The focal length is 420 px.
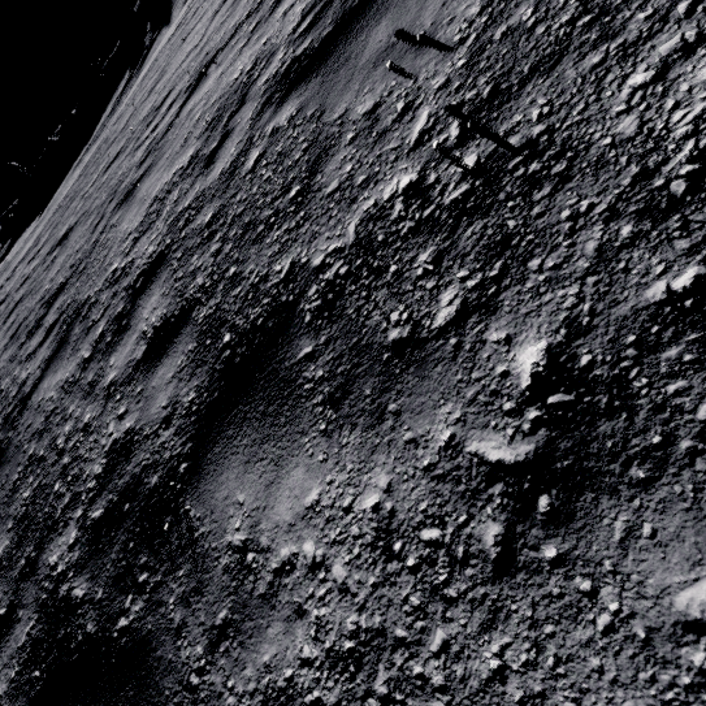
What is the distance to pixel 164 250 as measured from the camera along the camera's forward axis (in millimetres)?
3656

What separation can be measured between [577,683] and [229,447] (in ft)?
4.98

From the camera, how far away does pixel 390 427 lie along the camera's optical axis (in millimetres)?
1413

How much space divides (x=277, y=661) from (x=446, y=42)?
2701 millimetres

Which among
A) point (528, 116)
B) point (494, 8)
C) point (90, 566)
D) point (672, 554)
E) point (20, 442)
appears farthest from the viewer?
point (20, 442)

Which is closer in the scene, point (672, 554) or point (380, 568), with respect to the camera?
point (672, 554)

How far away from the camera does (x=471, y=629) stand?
104 cm

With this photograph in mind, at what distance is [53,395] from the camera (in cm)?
421

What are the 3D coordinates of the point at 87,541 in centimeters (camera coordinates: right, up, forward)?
(-162, -115, 255)

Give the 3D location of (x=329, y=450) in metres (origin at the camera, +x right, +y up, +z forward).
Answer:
(-0.09, -0.36, 1.56)

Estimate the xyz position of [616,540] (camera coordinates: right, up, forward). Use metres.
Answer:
(0.56, -0.40, 0.92)

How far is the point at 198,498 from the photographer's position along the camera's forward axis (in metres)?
1.98

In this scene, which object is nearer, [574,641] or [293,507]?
[574,641]

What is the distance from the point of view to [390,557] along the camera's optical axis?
125 cm

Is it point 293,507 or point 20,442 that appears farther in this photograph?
point 20,442

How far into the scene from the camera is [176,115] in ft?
19.8

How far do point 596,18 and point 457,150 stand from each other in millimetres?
608

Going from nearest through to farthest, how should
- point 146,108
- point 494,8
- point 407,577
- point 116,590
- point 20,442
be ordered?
point 407,577 < point 494,8 < point 116,590 < point 20,442 < point 146,108

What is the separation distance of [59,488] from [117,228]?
3.71m

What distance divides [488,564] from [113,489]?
2388mm

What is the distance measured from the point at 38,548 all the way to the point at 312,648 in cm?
279

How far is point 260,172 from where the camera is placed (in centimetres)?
289

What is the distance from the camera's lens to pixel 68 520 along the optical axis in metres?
2.85
